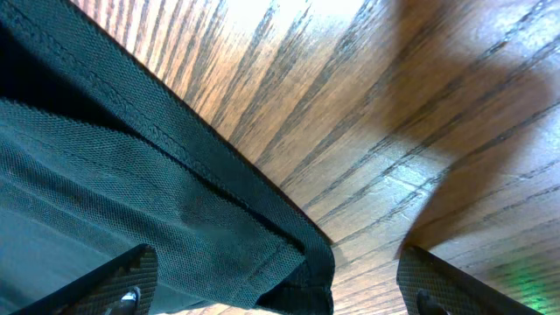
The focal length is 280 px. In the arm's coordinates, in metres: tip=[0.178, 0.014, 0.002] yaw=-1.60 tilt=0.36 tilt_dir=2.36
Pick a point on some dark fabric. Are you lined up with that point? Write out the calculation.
Dark fabric: pixel (123, 176)
Where the gripper would land: (284, 233)
Offset right in the image ≈ -0.061 m
Offset up in the image ≈ 0.017 m
Image right, in the arm's axes = (cos(yaw), sin(yaw)) = (cos(-1.60), sin(-1.60)) = (-0.029, -1.000)
Image up, in the arm's axes = (-sin(yaw), cos(yaw)) = (1.000, -0.029)
Move = offset right × image right + offset up × image up = -0.061 × (-0.029, -1.000) + 0.017 × (1.000, -0.029) = (0.019, 0.061) m
Goal = tip + move = (0.178, 0.014) + (0.019, 0.061) = (0.197, 0.075) m
Distance to move = √(0.019² + 0.061²) = 0.064 m
Lined up (within 0.02 m)? 0.064 ≥ 0.02, so no
